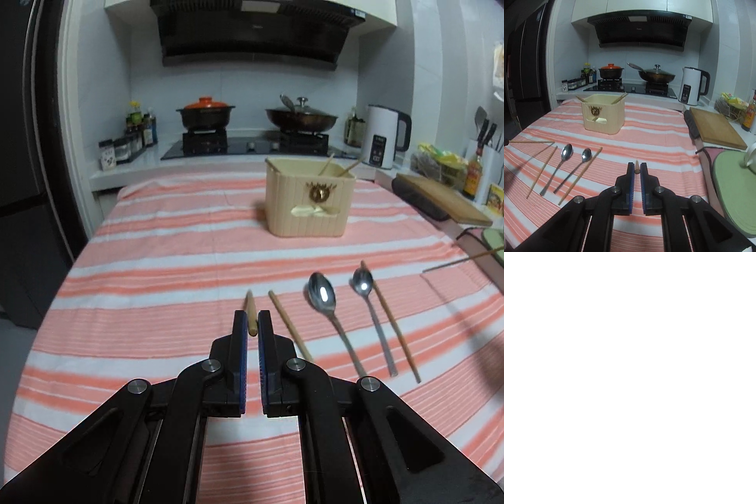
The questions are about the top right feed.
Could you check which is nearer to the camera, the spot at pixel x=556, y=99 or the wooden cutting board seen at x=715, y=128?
The wooden cutting board seen at x=715, y=128
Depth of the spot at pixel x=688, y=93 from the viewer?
~0.662 meters
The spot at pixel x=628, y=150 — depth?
~0.393 meters
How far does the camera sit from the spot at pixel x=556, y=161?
~0.325 meters
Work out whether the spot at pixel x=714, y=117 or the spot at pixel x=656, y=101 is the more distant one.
The spot at pixel x=656, y=101
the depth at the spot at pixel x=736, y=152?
~0.265 meters
